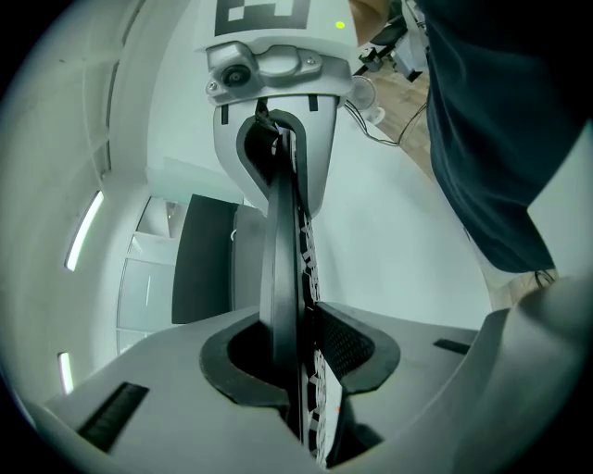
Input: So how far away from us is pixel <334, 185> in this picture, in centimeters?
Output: 52.2 centimeters.
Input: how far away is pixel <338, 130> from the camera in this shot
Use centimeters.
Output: 54.4 centimeters.
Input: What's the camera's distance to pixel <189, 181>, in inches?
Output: 95.1 inches.
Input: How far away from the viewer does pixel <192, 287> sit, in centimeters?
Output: 45.9 centimeters.
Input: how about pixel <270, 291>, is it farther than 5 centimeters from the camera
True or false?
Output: True.
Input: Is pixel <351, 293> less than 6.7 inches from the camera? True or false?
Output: False.
